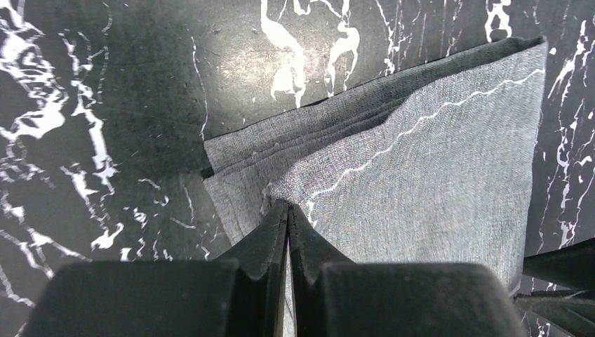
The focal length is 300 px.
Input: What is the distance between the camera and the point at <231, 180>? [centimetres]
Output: 19.5 cm
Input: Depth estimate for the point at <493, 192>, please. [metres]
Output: 0.254 m
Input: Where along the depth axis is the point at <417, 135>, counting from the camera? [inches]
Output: 8.5 in
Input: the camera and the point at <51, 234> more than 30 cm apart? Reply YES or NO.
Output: NO
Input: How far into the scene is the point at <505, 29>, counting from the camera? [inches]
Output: 9.0 in
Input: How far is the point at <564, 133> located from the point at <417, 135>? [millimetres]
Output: 181 mm
